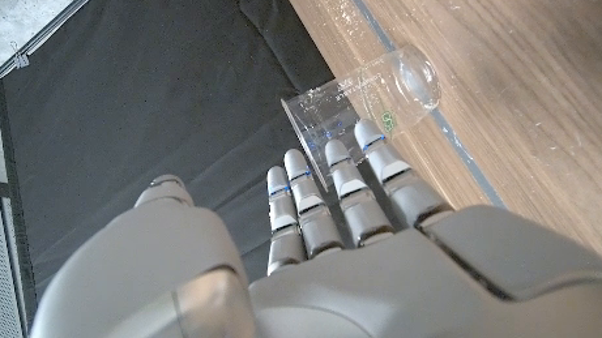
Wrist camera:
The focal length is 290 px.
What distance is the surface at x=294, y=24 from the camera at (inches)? Maybe 26.2 in.
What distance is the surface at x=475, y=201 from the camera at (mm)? Depth: 297 mm.
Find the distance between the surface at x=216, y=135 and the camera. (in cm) 63.6 cm, roughly.
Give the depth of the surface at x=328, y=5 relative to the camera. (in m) The surface at x=328, y=5 sits about 0.431 m away.
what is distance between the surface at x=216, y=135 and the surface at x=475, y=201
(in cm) About 50.4 cm.
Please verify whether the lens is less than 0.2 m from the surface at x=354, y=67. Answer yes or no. No.
